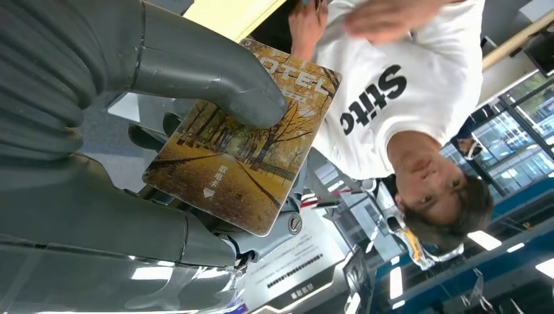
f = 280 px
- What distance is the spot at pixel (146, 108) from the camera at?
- Around 5.0 ft
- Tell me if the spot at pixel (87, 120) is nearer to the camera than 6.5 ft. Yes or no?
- Yes
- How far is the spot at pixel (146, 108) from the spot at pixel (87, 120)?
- Around 1.0 ft
